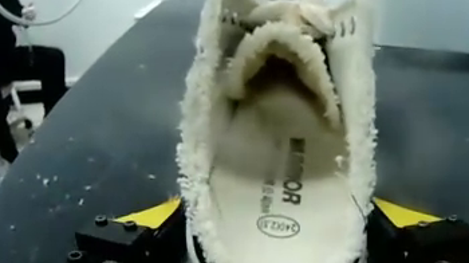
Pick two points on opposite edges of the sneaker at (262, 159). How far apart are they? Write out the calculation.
True size ≈ 7.1 cm
Endpoints: (178, 150), (374, 171)
Size in the image = √((374 - 178)² + (171 - 150)²) = 197 px
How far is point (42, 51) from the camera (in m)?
1.010
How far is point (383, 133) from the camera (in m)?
0.205
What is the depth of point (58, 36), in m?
1.420
